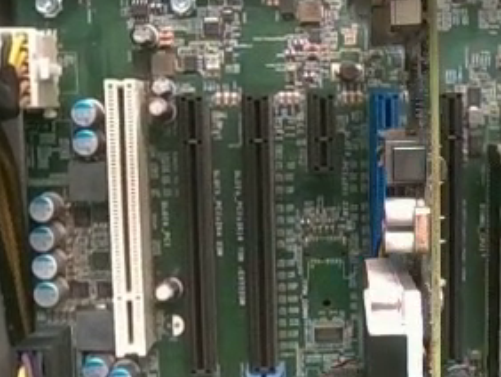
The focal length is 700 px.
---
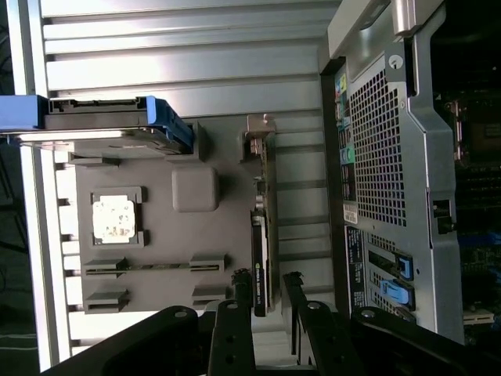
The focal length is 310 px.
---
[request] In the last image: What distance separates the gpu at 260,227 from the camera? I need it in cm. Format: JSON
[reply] {"estimate_cm": 26.3}
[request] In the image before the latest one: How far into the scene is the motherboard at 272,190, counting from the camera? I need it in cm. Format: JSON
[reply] {"estimate_cm": 23.0}
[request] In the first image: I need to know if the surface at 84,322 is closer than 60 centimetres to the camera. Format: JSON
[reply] {"estimate": true}
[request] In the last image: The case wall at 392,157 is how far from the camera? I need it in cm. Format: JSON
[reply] {"estimate_cm": 21.4}
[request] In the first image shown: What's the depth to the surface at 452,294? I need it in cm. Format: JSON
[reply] {"estimate_cm": 22.8}
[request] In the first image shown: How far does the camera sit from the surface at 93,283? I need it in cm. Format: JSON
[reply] {"estimate_cm": 23.9}
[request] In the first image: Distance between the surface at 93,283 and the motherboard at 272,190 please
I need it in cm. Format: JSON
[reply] {"estimate_cm": 6.6}
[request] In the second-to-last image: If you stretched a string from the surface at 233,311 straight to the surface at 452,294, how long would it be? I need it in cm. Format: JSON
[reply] {"estimate_cm": 7.3}
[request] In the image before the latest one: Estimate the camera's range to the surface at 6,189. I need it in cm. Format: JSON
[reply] {"estimate_cm": 22.2}
